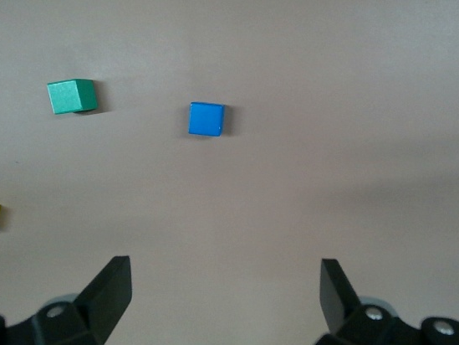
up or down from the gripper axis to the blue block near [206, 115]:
Up.
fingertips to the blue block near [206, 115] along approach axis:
0.357 m.
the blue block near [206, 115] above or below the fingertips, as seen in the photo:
Above.
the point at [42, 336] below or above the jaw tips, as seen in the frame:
Below.
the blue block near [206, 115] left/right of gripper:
Left.
